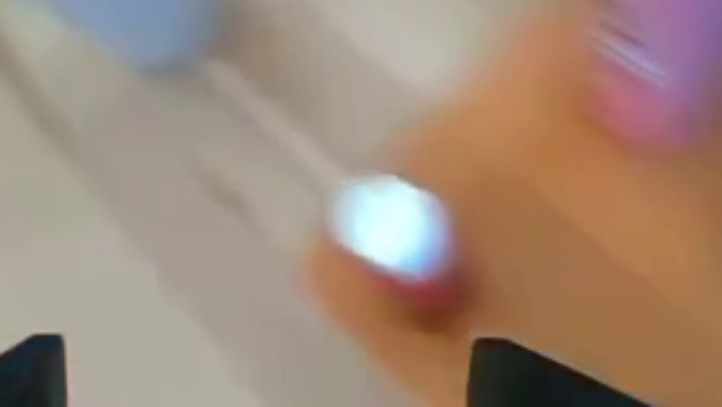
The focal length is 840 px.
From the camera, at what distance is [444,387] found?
338 mm

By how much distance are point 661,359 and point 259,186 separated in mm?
175

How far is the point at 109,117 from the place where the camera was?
1.353 feet

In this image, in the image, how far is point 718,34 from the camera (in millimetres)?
271

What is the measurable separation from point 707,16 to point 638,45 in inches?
1.03

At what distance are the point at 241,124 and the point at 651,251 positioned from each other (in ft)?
0.593

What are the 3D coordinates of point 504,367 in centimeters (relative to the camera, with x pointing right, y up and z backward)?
(1.6, -1.9, -10.0)

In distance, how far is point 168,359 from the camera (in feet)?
1.198

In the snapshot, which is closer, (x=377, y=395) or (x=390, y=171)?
(x=377, y=395)

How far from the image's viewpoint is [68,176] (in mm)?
407

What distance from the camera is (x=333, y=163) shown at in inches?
14.88

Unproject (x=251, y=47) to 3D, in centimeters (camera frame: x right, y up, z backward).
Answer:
(-5.4, 7.5, -40.6)

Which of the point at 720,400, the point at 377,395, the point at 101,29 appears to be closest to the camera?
the point at 720,400

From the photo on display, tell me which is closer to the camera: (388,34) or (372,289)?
(372,289)

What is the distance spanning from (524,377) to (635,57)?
21.8 cm

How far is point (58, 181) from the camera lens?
0.407 metres

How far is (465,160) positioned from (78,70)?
0.676 feet

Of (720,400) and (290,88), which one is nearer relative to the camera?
(720,400)

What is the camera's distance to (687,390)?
1.056 feet

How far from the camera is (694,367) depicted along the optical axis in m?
0.324

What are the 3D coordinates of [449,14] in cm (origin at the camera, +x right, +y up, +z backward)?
(3.7, 8.4, -38.9)

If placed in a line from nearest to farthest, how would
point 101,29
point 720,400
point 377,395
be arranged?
point 720,400
point 377,395
point 101,29

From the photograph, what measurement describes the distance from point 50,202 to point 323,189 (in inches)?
5.59
